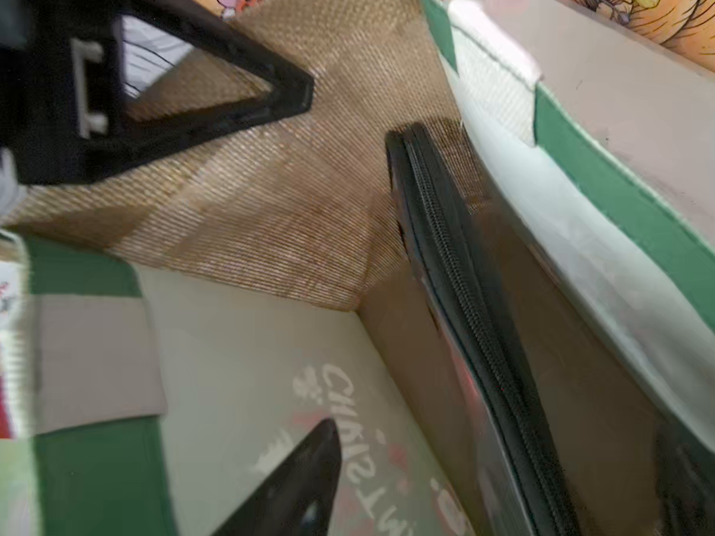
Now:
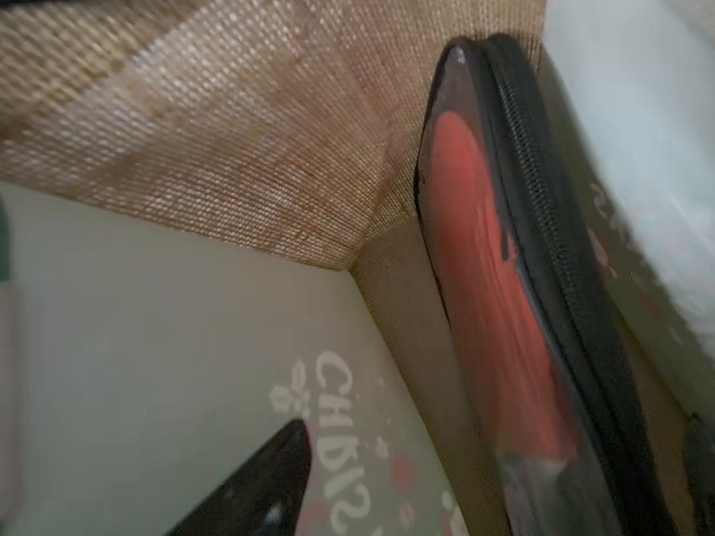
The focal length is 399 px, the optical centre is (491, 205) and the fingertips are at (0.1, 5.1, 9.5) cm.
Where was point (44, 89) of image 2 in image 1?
[143, 205]
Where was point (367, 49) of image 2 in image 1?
[334, 145]
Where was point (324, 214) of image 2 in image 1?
[326, 265]
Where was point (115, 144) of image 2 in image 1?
[180, 231]
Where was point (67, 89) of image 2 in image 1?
[155, 203]
